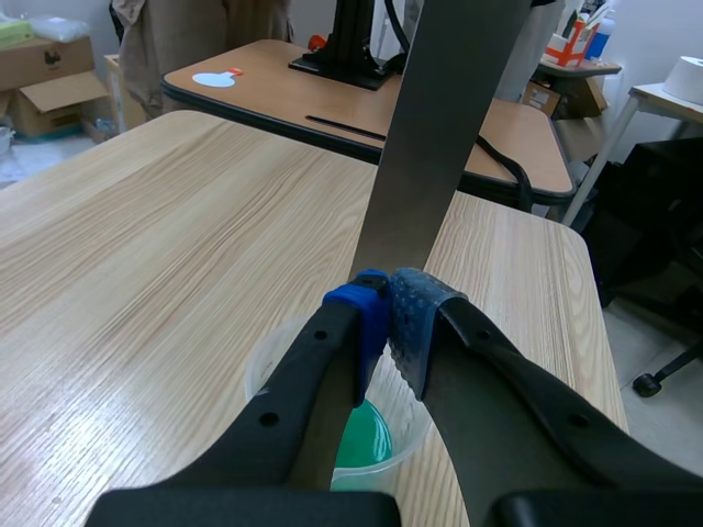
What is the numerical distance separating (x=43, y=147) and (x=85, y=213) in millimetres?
1922

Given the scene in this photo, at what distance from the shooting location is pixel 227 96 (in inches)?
27.92

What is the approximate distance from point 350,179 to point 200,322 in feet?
0.987

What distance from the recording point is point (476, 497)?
3.42 inches

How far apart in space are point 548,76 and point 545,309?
138.6 centimetres

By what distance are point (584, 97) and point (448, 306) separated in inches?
81.94

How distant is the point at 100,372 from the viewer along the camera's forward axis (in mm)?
288

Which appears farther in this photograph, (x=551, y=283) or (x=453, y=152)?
(x=551, y=283)

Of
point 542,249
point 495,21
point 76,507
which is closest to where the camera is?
point 495,21

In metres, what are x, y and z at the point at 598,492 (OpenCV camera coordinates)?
(0.026, 0.024, 0.046)

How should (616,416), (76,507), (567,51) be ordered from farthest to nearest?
(567,51)
(616,416)
(76,507)

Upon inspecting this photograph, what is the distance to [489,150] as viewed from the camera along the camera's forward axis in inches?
27.64

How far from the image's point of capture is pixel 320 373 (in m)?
0.079

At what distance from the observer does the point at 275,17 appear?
41.30 inches

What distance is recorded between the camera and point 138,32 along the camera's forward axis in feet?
3.068

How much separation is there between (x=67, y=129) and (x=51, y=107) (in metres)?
0.178

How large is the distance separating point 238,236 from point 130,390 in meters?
0.189

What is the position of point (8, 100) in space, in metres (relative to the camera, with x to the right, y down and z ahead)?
(-1.471, -0.731, 1.813)

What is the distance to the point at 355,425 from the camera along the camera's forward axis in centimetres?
27.4

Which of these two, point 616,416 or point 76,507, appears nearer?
point 76,507

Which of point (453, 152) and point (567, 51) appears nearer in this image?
point (453, 152)

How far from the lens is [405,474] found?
0.272 metres

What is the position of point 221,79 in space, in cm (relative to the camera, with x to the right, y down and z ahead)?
(-23.8, -34.3, 76.3)
